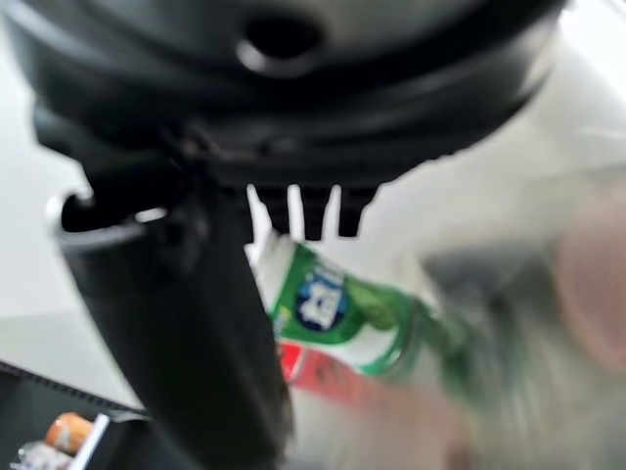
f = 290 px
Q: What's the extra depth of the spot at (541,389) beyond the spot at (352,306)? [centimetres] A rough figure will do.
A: 4
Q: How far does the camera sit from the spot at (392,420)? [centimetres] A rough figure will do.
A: 18
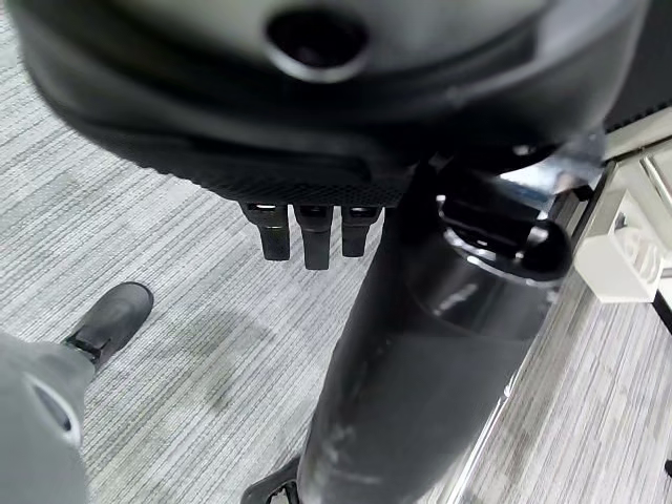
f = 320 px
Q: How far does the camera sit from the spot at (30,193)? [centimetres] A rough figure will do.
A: 49
